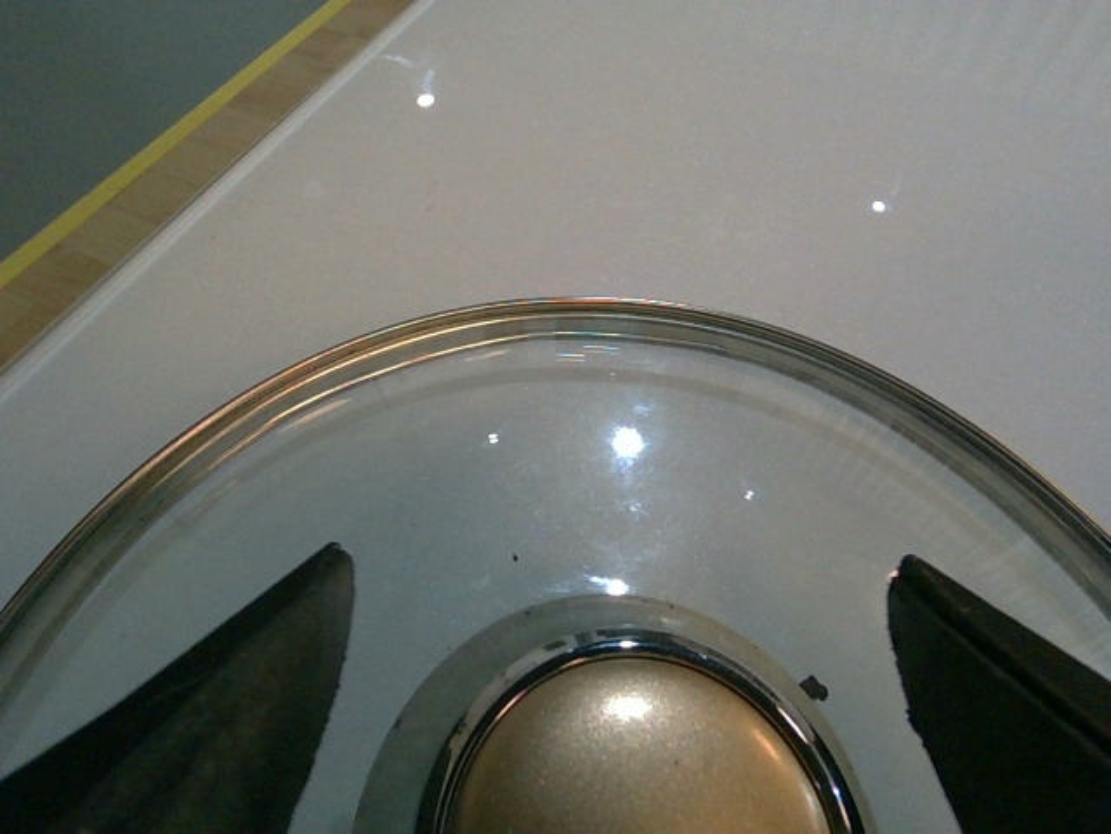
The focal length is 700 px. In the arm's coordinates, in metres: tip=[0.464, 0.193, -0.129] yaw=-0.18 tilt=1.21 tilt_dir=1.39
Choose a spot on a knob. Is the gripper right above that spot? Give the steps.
Knob: at (644, 765)
Where the gripper would land: (591, 692)
Error right in the picture ≈ 0.002 m
Error up in the picture ≈ -0.027 m
Picture right, in the arm's axes = (cos(yaw), sin(yaw)) = (cos(-0.18), sin(-0.18)) = (0.984, -0.179)
Picture up, in the arm's axes = (-sin(yaw), cos(yaw)) = (0.179, 0.984)
Move = error right × picture right + error up × picture up = 0.002 × (0.984, -0.179) + (-0.027) × (0.179, 0.984) = (-0.003, -0.027) m
Goal = tip + move = (0.464, 0.193) + (-0.003, -0.027) = (0.461, 0.166) m
Length of the move = √((-0.003)² + (-0.027)²) = 0.027 m
Lined up (within 0.02 m)? 0.027 ≥ 0.02, so no
